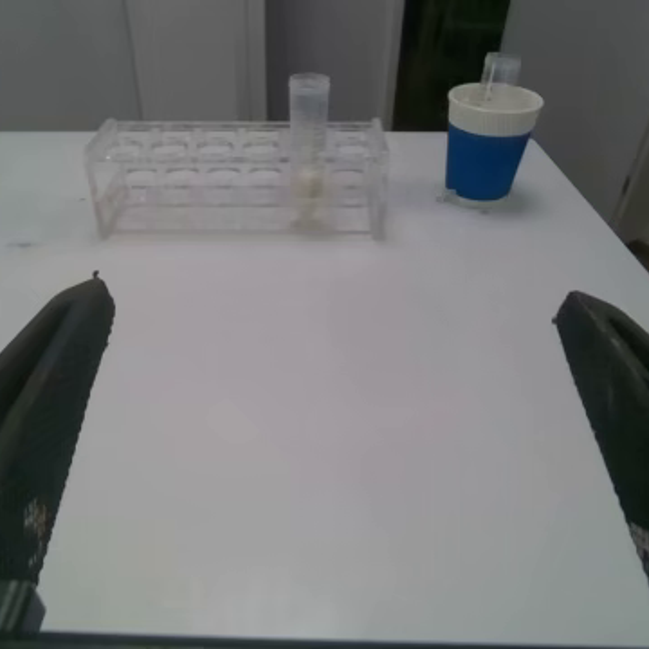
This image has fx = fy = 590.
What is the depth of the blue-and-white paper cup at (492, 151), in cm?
49.9
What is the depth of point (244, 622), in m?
0.243
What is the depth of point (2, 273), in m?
0.447
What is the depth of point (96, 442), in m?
0.318
